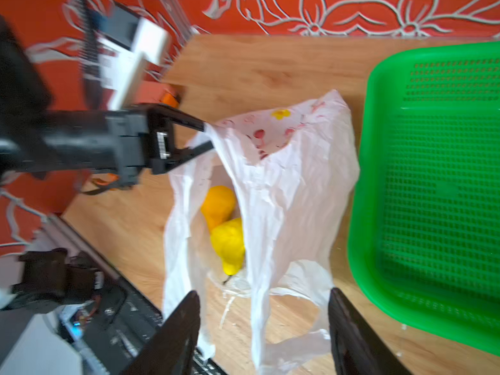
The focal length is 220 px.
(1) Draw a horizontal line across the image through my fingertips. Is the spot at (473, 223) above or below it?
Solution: above
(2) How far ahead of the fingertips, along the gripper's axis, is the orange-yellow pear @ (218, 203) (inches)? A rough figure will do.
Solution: 11 in
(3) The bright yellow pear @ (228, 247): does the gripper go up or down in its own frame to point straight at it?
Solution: down
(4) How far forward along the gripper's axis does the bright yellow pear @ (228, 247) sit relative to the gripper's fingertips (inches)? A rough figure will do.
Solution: 8 in
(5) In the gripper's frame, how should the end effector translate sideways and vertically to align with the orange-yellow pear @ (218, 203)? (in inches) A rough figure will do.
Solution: left: 4 in, then down: 5 in
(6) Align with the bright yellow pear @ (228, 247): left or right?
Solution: left
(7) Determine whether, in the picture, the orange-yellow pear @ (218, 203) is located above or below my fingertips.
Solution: above
